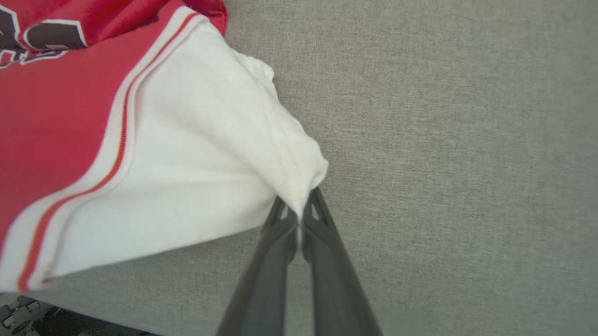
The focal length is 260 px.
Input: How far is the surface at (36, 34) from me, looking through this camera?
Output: 160 mm.
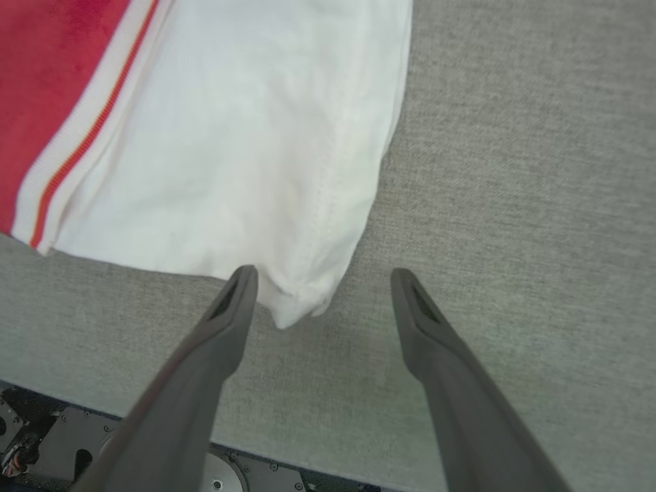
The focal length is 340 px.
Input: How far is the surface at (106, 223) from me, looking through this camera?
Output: 110 mm.
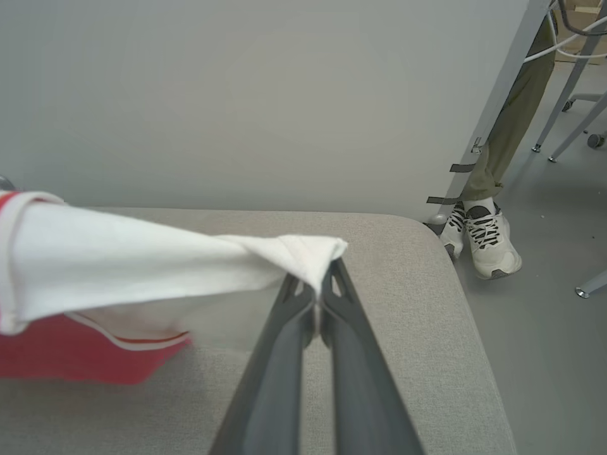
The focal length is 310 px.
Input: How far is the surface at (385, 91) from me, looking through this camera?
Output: 538 mm.
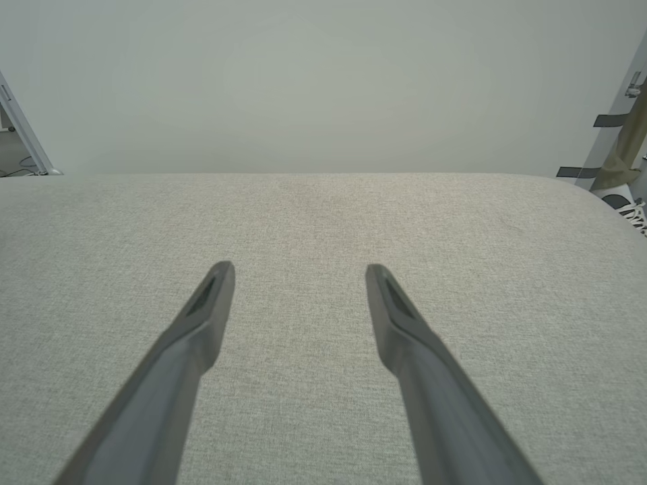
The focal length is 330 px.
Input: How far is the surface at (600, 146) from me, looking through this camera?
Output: 582 mm.
